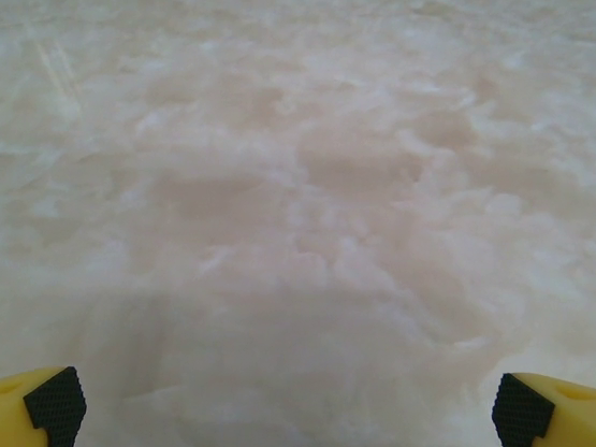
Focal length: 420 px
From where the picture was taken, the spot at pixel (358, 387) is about 0.165 m away.
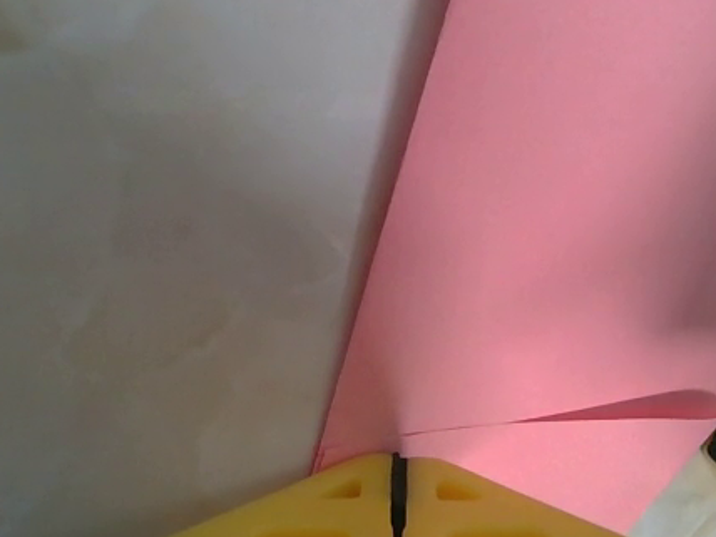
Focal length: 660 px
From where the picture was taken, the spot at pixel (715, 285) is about 0.128 m away.
